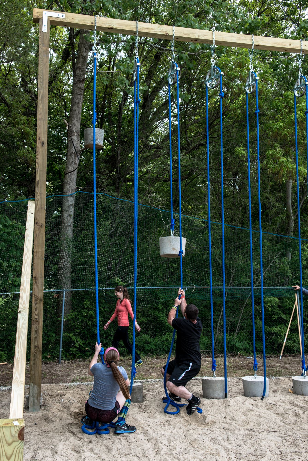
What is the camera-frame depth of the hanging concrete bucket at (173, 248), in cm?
470.3
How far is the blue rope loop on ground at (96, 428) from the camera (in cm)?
369.9
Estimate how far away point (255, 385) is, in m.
4.742
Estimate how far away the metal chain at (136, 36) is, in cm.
444.5
